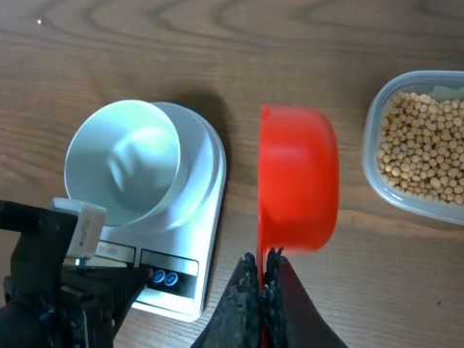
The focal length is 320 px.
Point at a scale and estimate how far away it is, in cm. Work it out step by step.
Location: (165, 243)
Edges: (135, 308), (211, 126)
Apparent size = √((211 − 135)² + (308 − 126)²) = 197 px
True size ≈ 20.7 cm
Distance from the camera = focal length × true size / apparent size = 320 × 20.7 / 197 = 33.6 cm
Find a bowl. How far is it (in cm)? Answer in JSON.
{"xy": [447, 85], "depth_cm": 25.8}
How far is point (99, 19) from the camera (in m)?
0.442
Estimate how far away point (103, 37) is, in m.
0.432
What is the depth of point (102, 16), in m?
0.441
